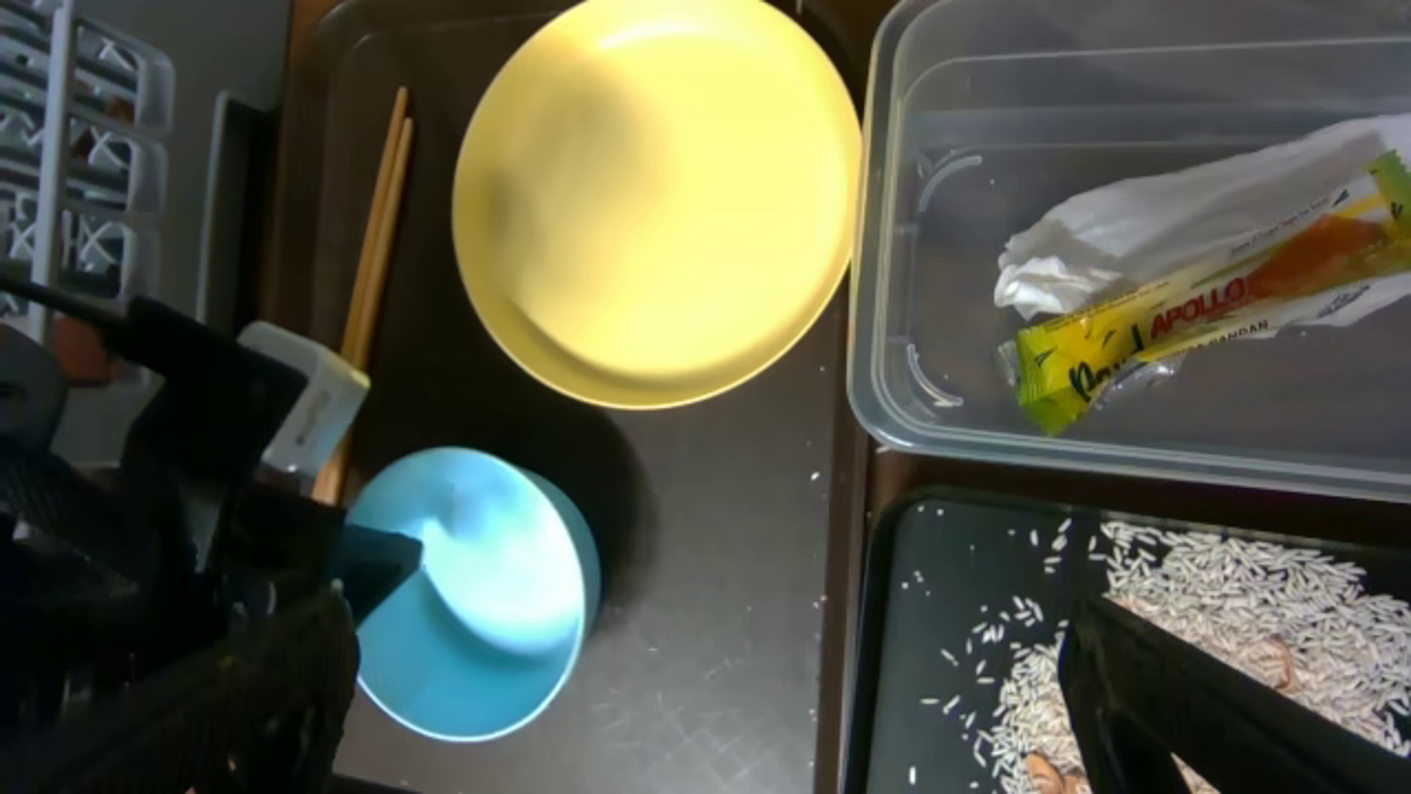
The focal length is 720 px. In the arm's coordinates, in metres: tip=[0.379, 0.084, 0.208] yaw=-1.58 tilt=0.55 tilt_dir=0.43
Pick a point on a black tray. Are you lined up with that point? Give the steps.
Black tray: pixel (942, 539)
Going straight down, the gripper lands at: (829, 509)
Gap right in the image ~ 0.045 m
Gap up in the image ~ -0.011 m
Image right, in the arm's axes = (cos(yaw), sin(yaw)) = (cos(-1.58), sin(-1.58)) = (-0.009, -1.000)
Image up, in the arm's axes = (-sin(yaw), cos(yaw)) = (1.000, -0.009)
Move = gap right * image right + gap up * image up = 0.045 * (-0.009, -1.000) + (-0.011) * (1.000, -0.009) = (-0.011, -0.045) m
New position = tip + move = (0.379, 0.084) + (-0.011, -0.045) = (0.368, 0.039) m
Length of the move = sqrt((-0.011)**2 + (-0.045)**2) = 0.046 m
Lined up (within 0.02 m)? 0.046 >= 0.02, so no
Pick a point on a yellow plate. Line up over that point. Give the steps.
Yellow plate: pixel (653, 201)
Going straight down, the gripper lands at: (829, 509)
Gap right in the image ~ -0.077 m
Gap up in the image ~ 0.136 m
Image right, in the arm's axes = (cos(yaw), sin(yaw)) = (cos(-1.58), sin(-1.58)) = (-0.009, -1.000)
Image up, in the arm's axes = (-sin(yaw), cos(yaw)) = (1.000, -0.009)
Move = gap right * image right + gap up * image up = -0.077 * (-0.009, -1.000) + 0.136 * (1.000, -0.009) = (0.137, 0.076) m
New position = tip + move = (0.379, 0.084) + (0.137, 0.076) = (0.516, 0.160) m
Length of the move = sqrt(0.137**2 + 0.076**2) = 0.157 m
Lined up before moving (within 0.02 m)? 0.157 >= 0.02, so no
